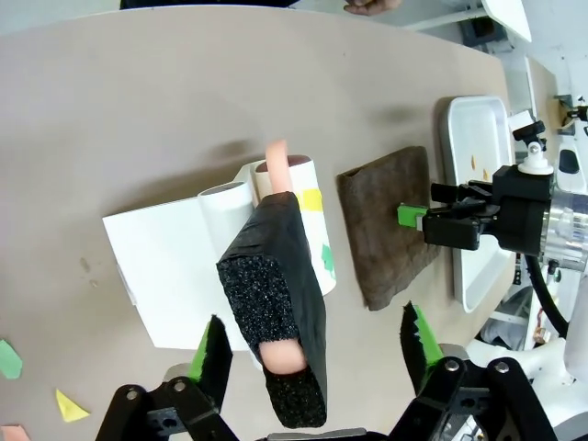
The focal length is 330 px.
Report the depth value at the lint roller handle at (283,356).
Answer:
Its depth is about 4.3 inches.
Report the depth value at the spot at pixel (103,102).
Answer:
Its depth is about 7.2 inches.
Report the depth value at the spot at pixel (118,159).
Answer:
Its depth is about 7.8 inches.
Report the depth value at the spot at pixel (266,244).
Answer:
Its depth is about 4.1 inches.
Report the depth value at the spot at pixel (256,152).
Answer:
Its depth is about 10.4 inches.
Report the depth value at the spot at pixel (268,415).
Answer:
Its depth is about 12.1 inches.
